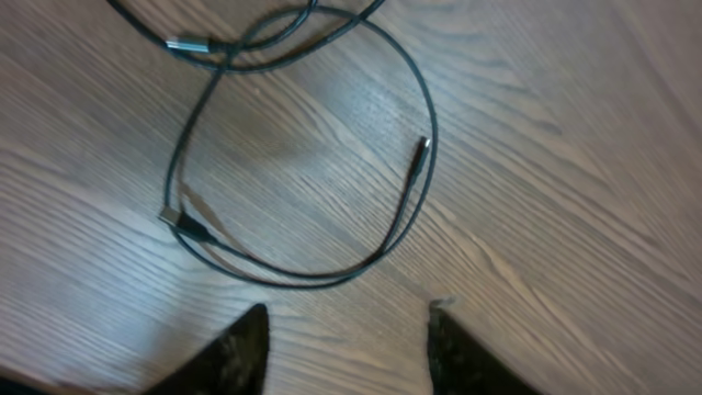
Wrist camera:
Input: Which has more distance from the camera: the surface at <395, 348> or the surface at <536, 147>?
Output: surface at <395, 348>
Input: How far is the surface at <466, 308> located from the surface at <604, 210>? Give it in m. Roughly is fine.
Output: 0.17
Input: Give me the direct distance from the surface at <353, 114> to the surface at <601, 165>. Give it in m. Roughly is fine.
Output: 0.24
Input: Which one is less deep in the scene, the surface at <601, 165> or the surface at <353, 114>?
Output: surface at <353, 114>
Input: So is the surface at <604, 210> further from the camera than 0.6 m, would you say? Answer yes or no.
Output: No
